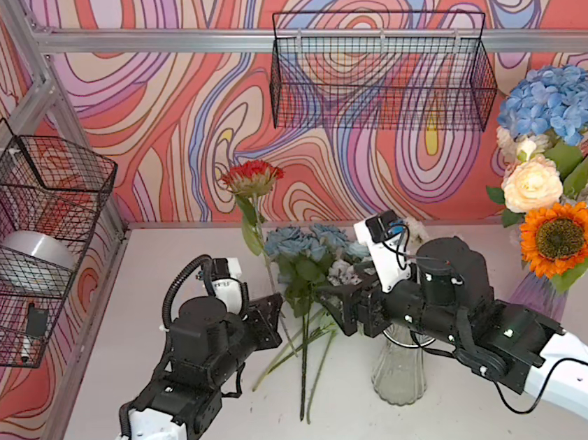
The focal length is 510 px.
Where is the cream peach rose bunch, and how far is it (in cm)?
(533, 181), 72.7 cm
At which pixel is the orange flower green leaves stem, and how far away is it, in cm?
(558, 242), 68.2 cm
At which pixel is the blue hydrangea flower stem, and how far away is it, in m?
(564, 100), 0.754 m
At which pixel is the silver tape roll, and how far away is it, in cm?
(37, 262), 71.2 cm
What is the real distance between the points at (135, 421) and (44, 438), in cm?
52.5
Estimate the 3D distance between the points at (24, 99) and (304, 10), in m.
0.521
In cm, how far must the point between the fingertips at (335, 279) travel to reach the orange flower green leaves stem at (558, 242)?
30.1
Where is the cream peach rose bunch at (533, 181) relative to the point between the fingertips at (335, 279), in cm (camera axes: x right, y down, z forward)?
27.9, -13.8, 1.8
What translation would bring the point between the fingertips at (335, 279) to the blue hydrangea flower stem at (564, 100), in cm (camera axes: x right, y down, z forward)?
33.6, -26.2, 4.5
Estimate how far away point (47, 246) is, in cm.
75.4
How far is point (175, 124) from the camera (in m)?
1.075
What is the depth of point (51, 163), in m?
0.986
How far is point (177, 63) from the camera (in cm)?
98.3
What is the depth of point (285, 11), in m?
0.919
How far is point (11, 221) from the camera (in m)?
0.819
